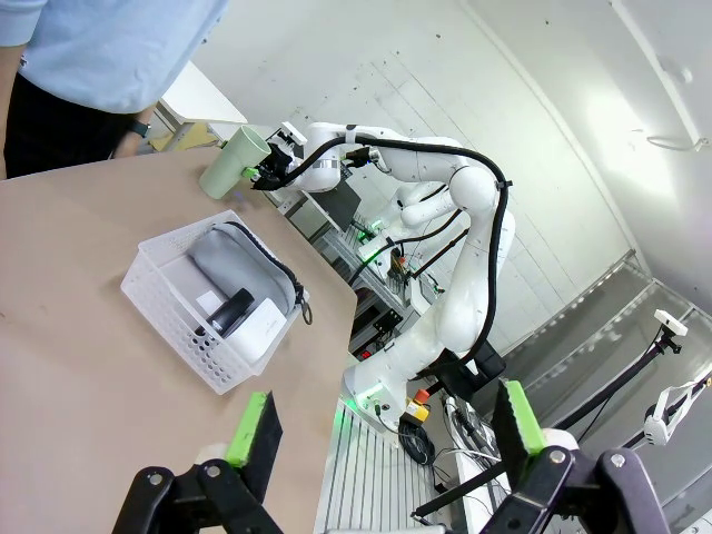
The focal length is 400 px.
the spot at x=35, y=471 distance from viewpoint: 22.6 centimetres
the spot at x=230, y=151 distance from lens: 82.0 centimetres
camera range to the spot at x=125, y=139: 68.5 centimetres
more distant: the spot at x=94, y=56 or the spot at x=338, y=65: the spot at x=338, y=65
camera depth of the spot at x=319, y=120: 303.3 centimetres
the spot at x=393, y=26 depth estimate: 274.9 centimetres
measured distance the spot at x=338, y=65 to the spot at x=230, y=151: 247.6 centimetres
